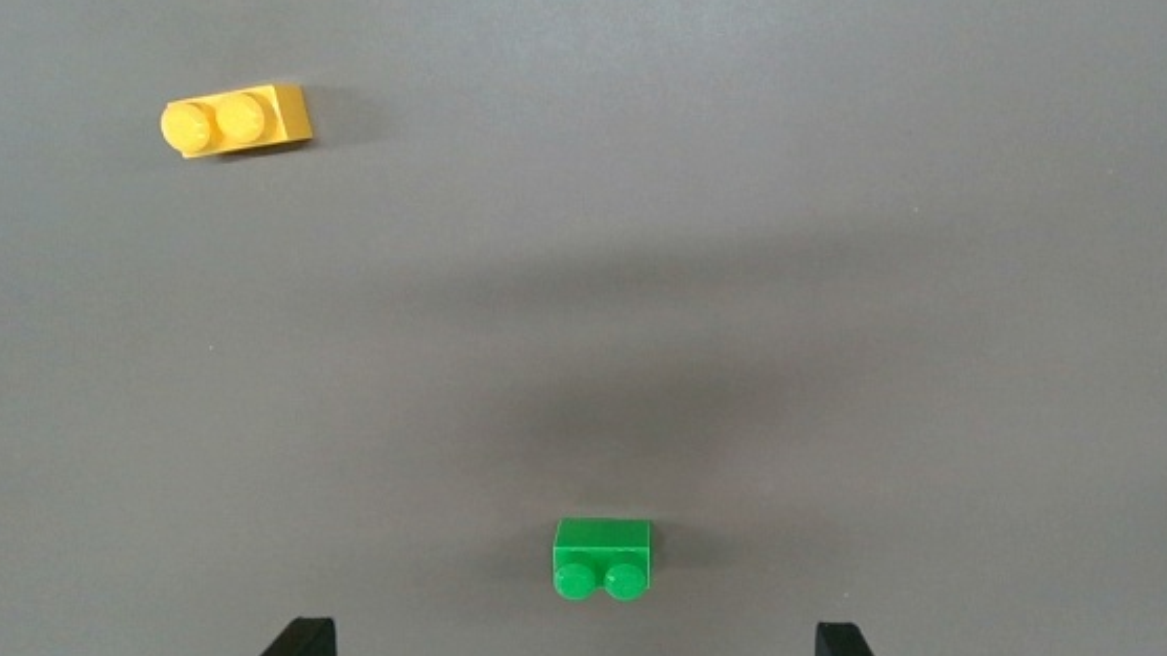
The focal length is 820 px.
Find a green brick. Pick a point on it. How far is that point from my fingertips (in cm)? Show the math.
Where the fingertips would meet: pixel (579, 641), depth: about 16.4 cm
Green brick: pixel (598, 554), depth: about 51.7 cm
Forward = object depth - fingertip depth = 51.7 - 16.4 = 35.3 cm
Right of the fingertips: about -1.1 cm
Down from the fingertips: about 7.8 cm
Distance = sqrt(forward^2 + right^2 + down^2) = sqrt(35.3^2 + (-1.1)^2 + 7.8^2) = 36.2 cm
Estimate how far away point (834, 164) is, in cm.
48.0
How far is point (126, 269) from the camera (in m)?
0.507
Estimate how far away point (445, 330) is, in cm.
51.5
